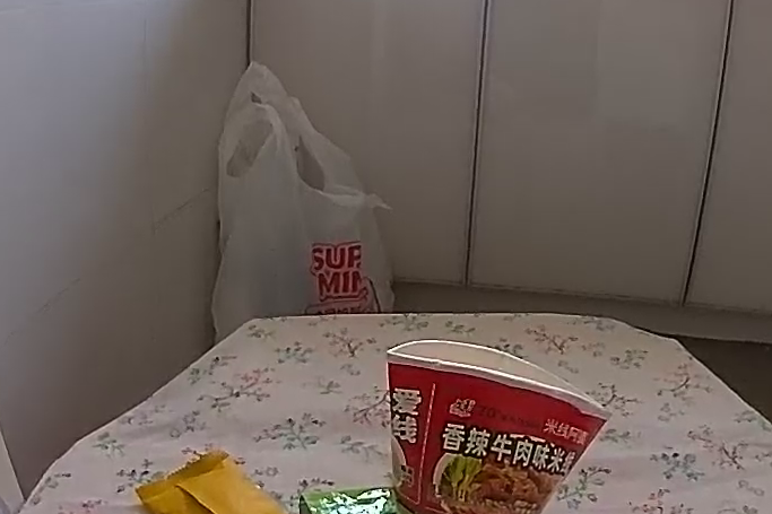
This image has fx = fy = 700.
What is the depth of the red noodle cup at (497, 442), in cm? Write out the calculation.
Physical span ≈ 11.1 cm
Edge pixels: (390, 418), (577, 460)
Span in pixels = √((577 − 390)² + (460 − 418)²) = 192 px
Depth = focal length × physical span / span in pixels = 700 × 11.1 / 192 = 40.5 cm
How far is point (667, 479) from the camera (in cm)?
50.5
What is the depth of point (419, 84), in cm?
107.2
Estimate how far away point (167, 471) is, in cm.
46.6
